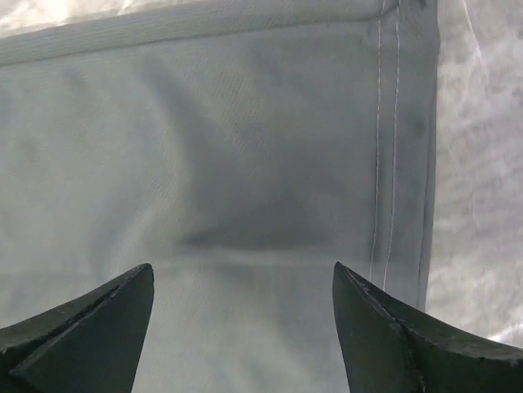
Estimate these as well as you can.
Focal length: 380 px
Q1. Work out how far the gripper fingertips are from the stitched hem seen at (x=399, y=143).
Options: 8.0 cm | 4.1 cm | 29.6 cm | 15.4 cm
A1. 8.0 cm

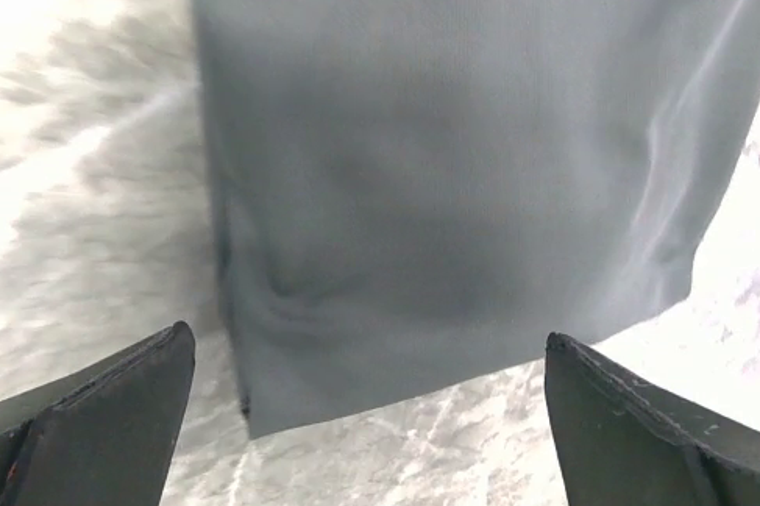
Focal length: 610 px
Q2. Work out how far the gripper fingertips are from the charcoal shirt seen at (x=489, y=127).
Options: 10.4 cm | 6.0 cm
A2. 10.4 cm

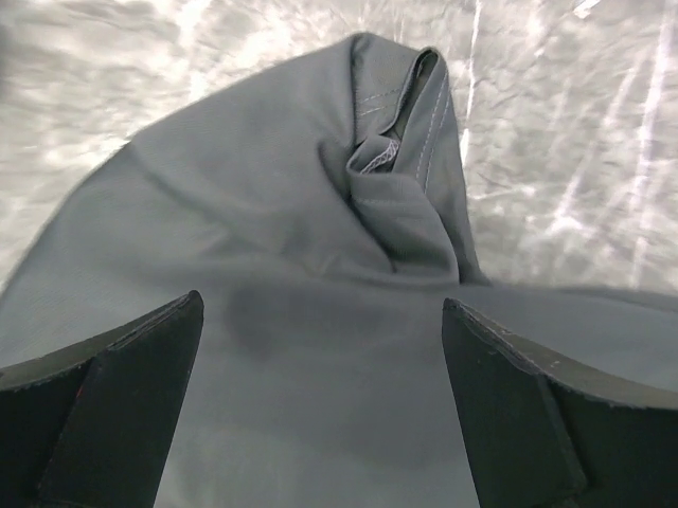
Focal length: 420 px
Q3. Work out how far the gripper fingertips are from the bunched sleeve seen at (x=397, y=169).
Options: 8.0 cm | 16.4 cm | 23.4 cm | 11.4 cm
A3. 8.0 cm

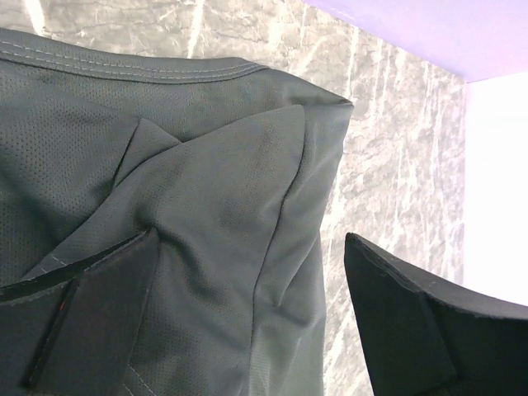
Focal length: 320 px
Q4. Work out how far the gripper fingertips are from the cloth seen at (x=223, y=190).
Options: 2.9 cm | 4.5 cm
A4. 2.9 cm

